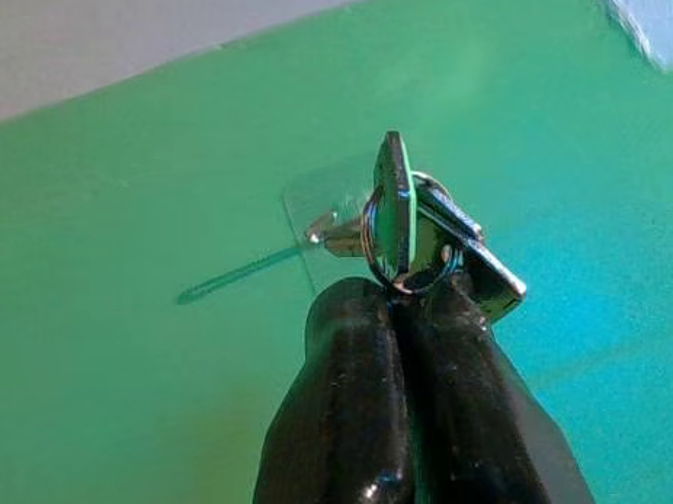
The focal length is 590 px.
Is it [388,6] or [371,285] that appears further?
[388,6]

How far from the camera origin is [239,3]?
0.876 feet

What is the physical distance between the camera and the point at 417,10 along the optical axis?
24.8cm

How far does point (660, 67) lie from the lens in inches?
8.75

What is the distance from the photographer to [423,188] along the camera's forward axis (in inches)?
3.72

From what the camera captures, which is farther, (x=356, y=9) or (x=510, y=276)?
(x=356, y=9)

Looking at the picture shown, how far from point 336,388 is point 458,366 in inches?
0.57

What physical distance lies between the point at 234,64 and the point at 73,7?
0.298 feet

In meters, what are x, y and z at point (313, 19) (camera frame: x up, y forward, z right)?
(0.100, 0.255, -0.010)

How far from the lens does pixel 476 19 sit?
24.1cm

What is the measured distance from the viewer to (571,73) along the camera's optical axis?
0.22m

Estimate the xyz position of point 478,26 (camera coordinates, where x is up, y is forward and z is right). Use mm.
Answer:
(91, 240, 58)

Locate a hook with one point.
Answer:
[329, 228]

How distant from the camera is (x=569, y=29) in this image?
0.763 feet

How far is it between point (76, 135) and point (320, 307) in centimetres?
19.6

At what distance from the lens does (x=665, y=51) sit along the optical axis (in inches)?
8.88

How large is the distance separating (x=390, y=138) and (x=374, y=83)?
143 mm

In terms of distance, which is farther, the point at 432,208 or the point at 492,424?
the point at 432,208

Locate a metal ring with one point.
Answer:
(412, 231)
